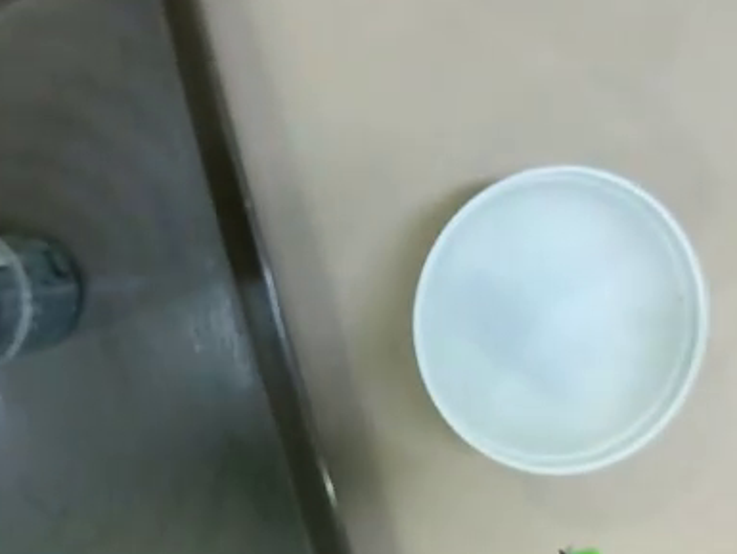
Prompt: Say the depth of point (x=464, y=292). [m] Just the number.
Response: 0.277

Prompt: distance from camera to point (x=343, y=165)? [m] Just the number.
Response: 0.282

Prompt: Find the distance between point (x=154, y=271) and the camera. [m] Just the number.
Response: 0.275

